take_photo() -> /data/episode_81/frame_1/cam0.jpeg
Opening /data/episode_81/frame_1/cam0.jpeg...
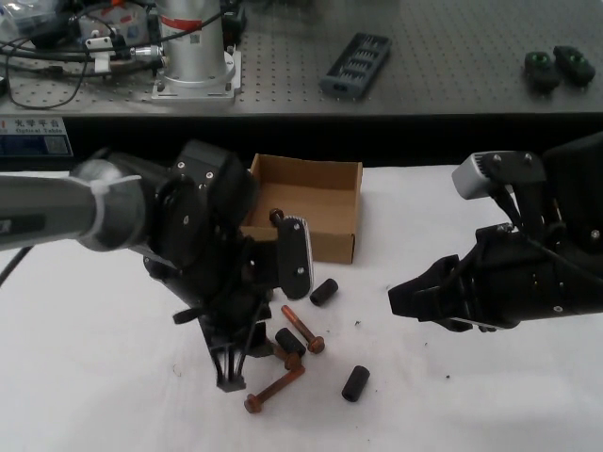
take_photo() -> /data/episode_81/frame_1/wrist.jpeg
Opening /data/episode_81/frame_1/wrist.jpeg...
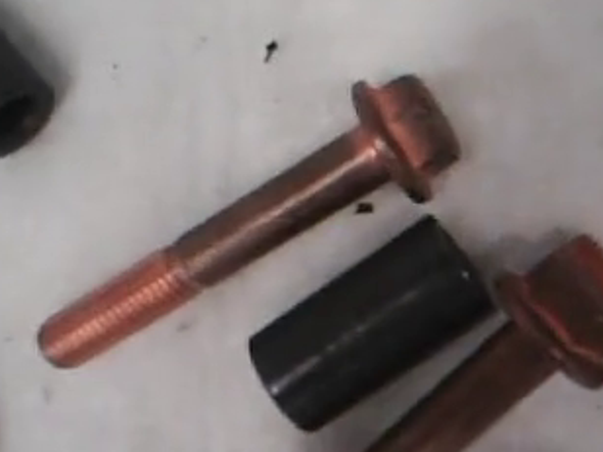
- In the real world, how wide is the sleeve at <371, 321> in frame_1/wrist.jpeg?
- 0.7 inches.
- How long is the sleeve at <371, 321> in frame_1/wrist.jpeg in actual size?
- 1.4 inches.
